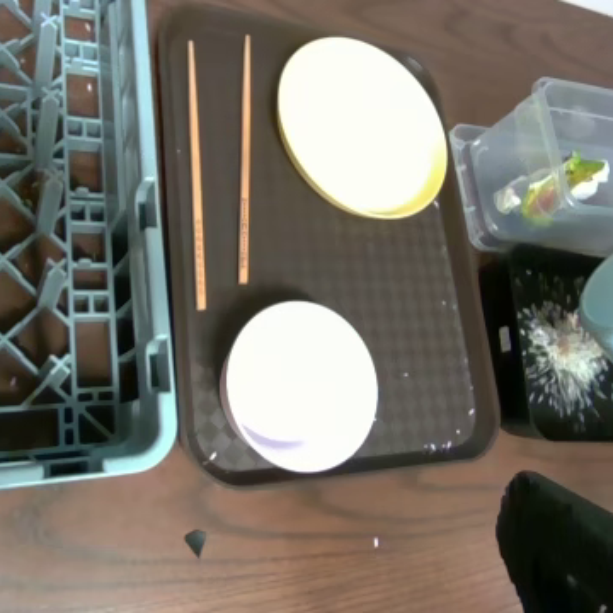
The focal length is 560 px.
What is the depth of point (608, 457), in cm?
55.6
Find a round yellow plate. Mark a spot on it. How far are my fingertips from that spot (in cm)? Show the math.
Where the fingertips would meet: pixel (224, 502), depth ≈ 9.5 cm
Round yellow plate: pixel (360, 125), depth ≈ 52.9 cm
Ahead = object depth - fingertip depth = 52.9 - 9.5 = 43.4 cm
Right of the fingertips ≈ 12.5 cm
Down from the fingertips ≈ -20.8 cm
Total distance = √(ahead² + right² + down²) = √(43.4² + 12.5² + (-20.8)²) = 49.7 cm
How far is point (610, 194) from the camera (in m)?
0.654
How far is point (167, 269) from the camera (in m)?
0.428
